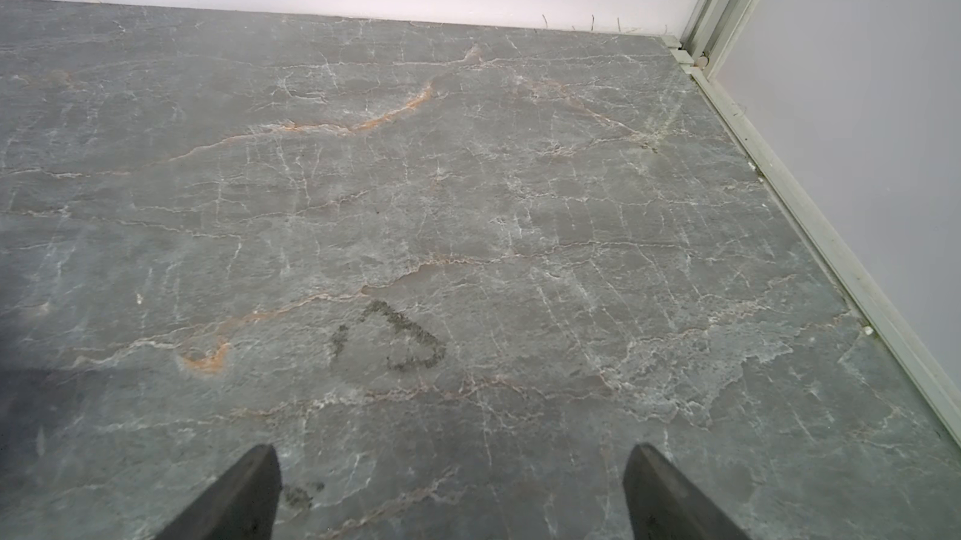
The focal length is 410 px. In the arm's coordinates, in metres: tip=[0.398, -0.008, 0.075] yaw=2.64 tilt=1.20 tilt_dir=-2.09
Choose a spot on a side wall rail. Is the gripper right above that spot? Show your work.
Side wall rail: pixel (871, 295)
Going straight down, the gripper lands at: (442, 524)
Gap right in the image ≈ 0.228 m
Gap up in the image ≈ 0.101 m
Image right, in the arm's axes = (cos(yaw), sin(yaw)) = (cos(2.64), sin(2.64)) = (-0.877, 0.481)
Image up, in the arm's axes = (-sin(yaw), cos(yaw)) = (-0.481, -0.877)
Move = gap right × image right + gap up × image up = 0.228 × (-0.877, 0.481) + 0.101 × (-0.481, -0.877) = (-0.249, 0.021) m
New position = tip + move = (0.398, -0.008) + (-0.249, 0.021) = (0.149, 0.013) m
Length of the move = √((-0.249)² + 0.021²) = 0.250 m
Lined up (within 0.02 m)? 0.250 ≥ 0.02, so no
